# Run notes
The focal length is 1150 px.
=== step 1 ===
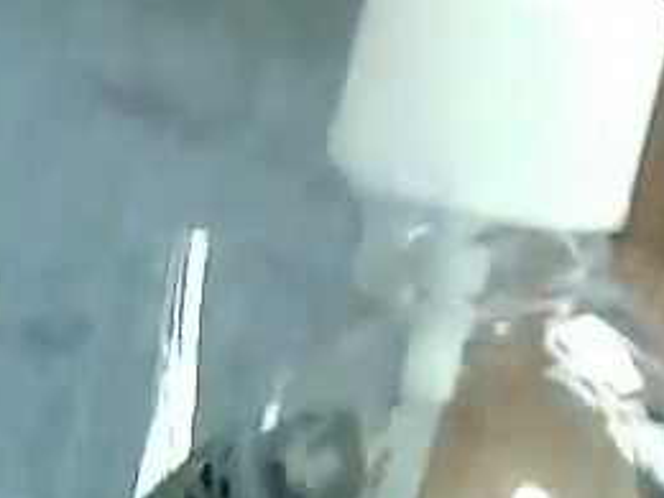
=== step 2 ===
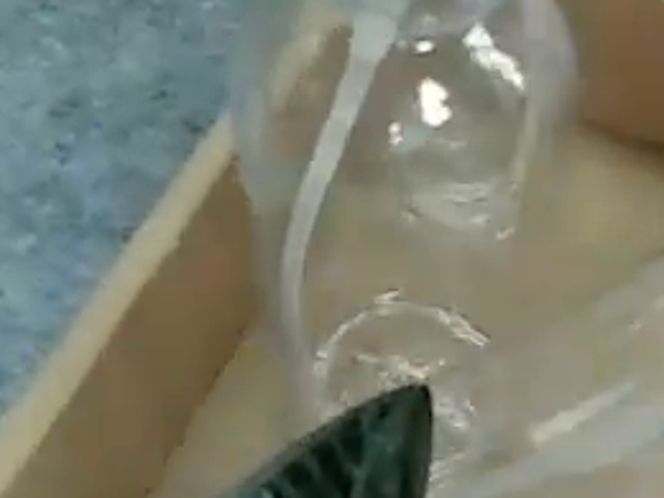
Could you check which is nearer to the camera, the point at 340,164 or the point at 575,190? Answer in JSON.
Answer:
{"answer": "point at 340,164"}
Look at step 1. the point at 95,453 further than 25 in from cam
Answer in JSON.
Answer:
{"answer": false}
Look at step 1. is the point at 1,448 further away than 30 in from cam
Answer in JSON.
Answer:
{"answer": false}
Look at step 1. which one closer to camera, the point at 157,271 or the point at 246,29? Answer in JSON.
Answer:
{"answer": "point at 157,271"}
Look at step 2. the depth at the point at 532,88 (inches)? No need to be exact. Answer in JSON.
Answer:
{"answer_in": 5}
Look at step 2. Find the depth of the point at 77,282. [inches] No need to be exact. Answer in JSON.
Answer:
{"answer_in": 9}
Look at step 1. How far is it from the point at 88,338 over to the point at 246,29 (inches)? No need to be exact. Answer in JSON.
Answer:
{"answer_in": 6}
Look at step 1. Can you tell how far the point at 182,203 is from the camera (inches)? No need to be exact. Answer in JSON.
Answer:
{"answer_in": 14}
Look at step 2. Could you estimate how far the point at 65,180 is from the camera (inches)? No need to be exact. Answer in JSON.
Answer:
{"answer_in": 9}
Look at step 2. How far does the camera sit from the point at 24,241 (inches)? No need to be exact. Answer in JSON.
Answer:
{"answer_in": 9}
